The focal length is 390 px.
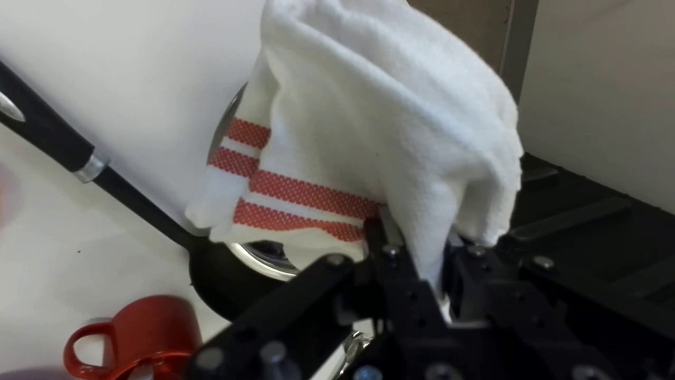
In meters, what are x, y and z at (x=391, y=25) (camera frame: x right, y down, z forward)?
(0.019, -0.059, 0.139)

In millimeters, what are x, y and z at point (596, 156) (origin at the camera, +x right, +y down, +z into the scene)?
(733, -98, 1102)

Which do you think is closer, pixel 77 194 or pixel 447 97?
pixel 447 97

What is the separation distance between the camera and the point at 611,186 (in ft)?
3.516

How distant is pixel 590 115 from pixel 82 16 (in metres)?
1.226

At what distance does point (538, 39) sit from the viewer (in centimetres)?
119.7

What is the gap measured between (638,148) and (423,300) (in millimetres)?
1188

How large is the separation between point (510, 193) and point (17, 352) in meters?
0.408

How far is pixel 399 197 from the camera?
140 millimetres

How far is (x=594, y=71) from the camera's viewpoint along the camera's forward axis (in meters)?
1.073

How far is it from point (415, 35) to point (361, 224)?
2.98 inches

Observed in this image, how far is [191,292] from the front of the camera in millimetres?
382

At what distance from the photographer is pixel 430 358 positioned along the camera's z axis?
0.076 m

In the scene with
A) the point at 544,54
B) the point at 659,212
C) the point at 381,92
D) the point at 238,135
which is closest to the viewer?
the point at 381,92

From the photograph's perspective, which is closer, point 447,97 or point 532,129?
point 447,97

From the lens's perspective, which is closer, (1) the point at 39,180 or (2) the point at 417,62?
(2) the point at 417,62

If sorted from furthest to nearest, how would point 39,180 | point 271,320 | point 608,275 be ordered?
1. point 608,275
2. point 39,180
3. point 271,320

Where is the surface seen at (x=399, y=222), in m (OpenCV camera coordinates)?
(0.023, 0.012, 0.143)

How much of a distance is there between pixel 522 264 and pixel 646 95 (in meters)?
1.139

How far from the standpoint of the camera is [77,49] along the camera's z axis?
0.267 m

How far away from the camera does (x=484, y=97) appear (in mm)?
138

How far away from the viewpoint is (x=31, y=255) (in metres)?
0.305

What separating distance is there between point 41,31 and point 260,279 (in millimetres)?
258
